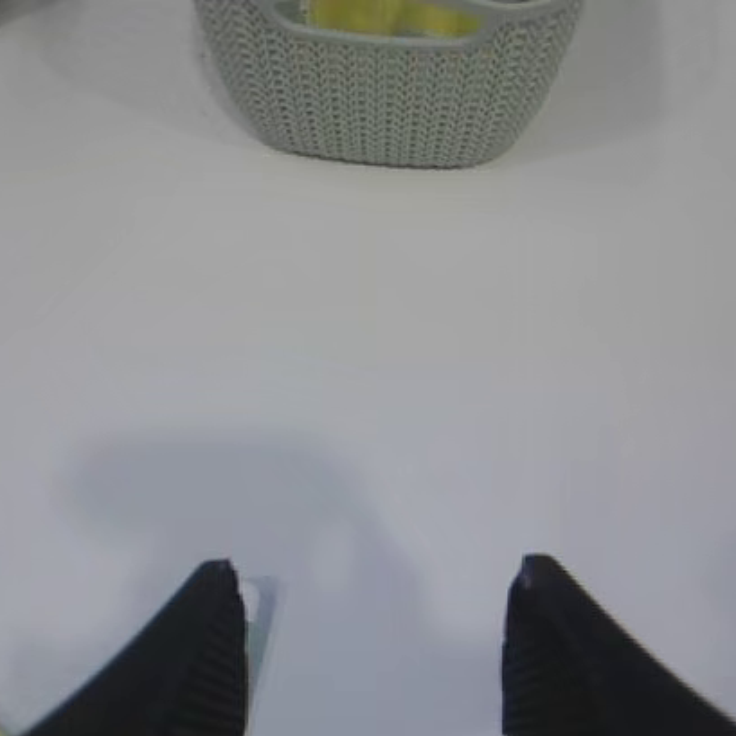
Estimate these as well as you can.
The arm's lateral step to align the jaws with the basket @ 330,94 is 1.0 cm to the left.
In the pointing direction, the distance still to close between the jaws and the basket @ 330,94 is 25.4 cm.
In the tool frame, the up-or-down offset from the tool line to the basket @ 330,94 is 3.9 cm up.
